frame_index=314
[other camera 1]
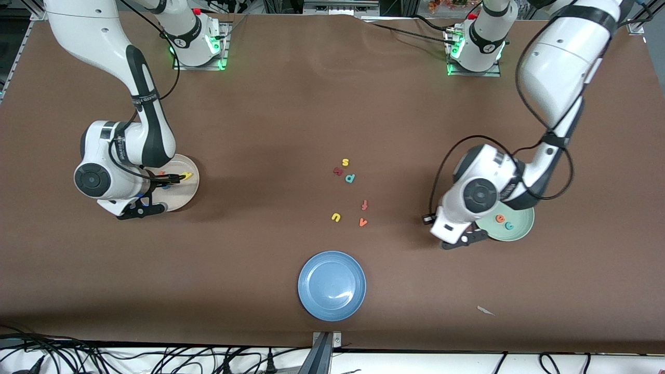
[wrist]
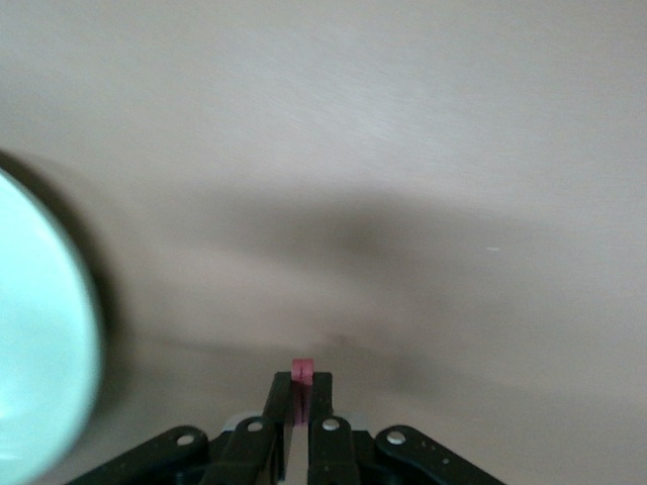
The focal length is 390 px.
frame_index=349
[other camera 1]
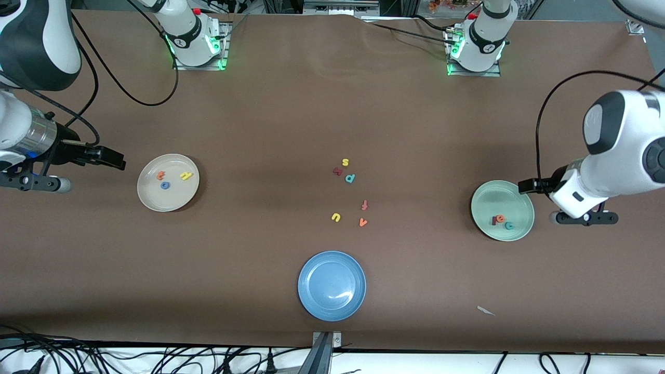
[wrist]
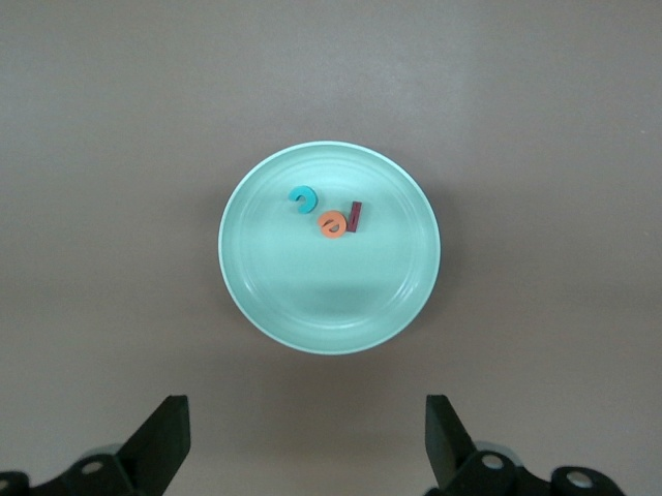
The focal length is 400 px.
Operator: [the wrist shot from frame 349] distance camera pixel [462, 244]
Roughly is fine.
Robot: Pixel [462, 244] appears at a camera distance of 0.37 meters.
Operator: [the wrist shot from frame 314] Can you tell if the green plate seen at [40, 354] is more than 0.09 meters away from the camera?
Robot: Yes
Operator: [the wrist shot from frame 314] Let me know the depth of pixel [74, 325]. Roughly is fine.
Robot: From where the picture was taken, pixel [74, 325] is about 0.20 meters away.
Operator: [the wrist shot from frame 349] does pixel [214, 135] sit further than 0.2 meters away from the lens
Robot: Yes
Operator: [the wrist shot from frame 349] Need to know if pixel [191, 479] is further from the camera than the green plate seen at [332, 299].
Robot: Yes
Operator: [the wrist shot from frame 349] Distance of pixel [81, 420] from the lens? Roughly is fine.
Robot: The camera is separated from pixel [81, 420] by 0.45 meters.
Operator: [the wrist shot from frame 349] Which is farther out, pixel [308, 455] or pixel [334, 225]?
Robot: Of pixel [308, 455] and pixel [334, 225], the camera is farther from pixel [308, 455].
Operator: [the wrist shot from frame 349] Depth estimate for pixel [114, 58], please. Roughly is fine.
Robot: The camera is separated from pixel [114, 58] by 0.34 meters.
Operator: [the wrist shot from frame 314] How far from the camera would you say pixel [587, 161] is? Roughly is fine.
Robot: The camera sees pixel [587, 161] at a depth of 0.18 meters.
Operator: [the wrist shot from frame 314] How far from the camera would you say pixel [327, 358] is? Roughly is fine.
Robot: The camera is separated from pixel [327, 358] by 0.21 meters.
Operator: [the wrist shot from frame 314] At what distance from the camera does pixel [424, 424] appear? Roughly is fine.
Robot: The distance between the lens and pixel [424, 424] is 0.21 meters.
